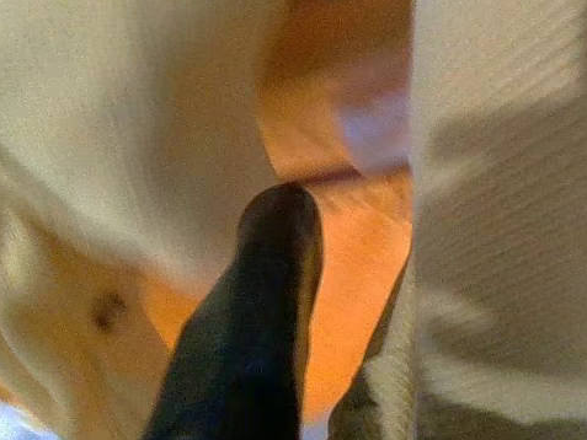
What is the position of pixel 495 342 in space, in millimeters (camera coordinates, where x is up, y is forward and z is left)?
(-15, 61, -25)

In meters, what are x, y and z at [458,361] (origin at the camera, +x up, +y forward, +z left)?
(-0.019, 0.063, -0.022)

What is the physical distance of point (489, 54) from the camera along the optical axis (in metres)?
0.059

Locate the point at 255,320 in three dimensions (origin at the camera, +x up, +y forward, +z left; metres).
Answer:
(-0.013, 0.063, 0.005)

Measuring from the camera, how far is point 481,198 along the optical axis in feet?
0.198

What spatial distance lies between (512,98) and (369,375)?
0.043m

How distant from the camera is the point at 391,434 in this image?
66mm

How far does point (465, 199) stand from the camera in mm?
62

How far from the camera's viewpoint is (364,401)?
2.79 inches

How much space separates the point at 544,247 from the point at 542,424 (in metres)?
0.021

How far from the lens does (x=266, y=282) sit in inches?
2.65

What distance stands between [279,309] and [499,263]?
0.092ft

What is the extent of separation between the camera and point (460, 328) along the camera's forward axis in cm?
6.3

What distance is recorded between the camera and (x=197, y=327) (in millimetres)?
65

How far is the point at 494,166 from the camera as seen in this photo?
0.194ft
